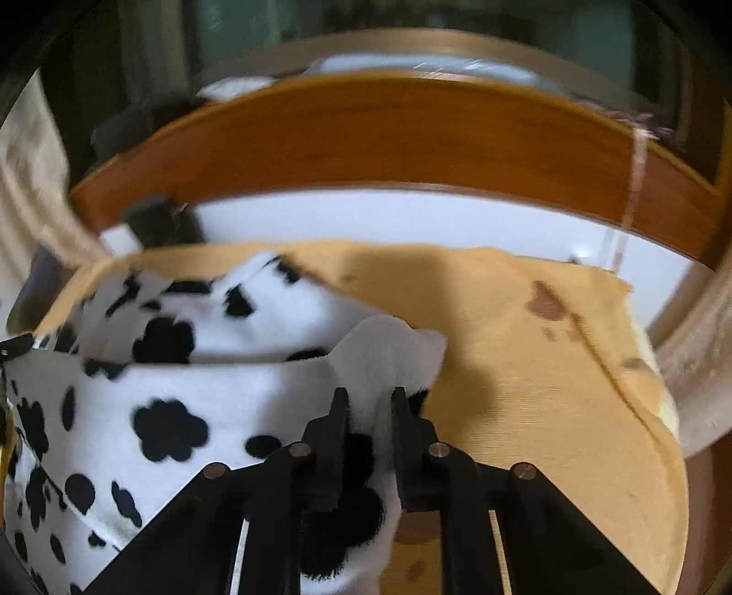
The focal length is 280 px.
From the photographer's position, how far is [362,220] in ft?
0.93

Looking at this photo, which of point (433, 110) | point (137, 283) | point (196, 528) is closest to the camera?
point (196, 528)

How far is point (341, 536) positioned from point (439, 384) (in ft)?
0.37

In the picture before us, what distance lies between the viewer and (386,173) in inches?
9.30

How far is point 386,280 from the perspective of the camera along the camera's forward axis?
9.14 inches

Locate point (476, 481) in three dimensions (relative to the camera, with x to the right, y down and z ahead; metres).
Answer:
(0.027, 0.041, 0.059)

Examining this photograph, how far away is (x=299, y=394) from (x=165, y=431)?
85mm

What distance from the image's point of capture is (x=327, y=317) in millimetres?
185

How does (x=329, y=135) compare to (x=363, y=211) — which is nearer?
(x=329, y=135)

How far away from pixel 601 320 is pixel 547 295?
0.190ft

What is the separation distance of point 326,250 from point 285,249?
46 millimetres

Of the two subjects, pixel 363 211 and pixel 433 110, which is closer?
pixel 433 110

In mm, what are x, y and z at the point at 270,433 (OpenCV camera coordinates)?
(-47, 54, 119)

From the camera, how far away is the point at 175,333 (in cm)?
18.6

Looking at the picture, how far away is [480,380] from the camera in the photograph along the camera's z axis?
16.9cm

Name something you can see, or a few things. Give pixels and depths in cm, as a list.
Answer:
- broad orange-brown wooden ledge (388,141): 21.0 cm

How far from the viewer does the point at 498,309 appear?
0.675ft

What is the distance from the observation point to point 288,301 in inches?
7.52
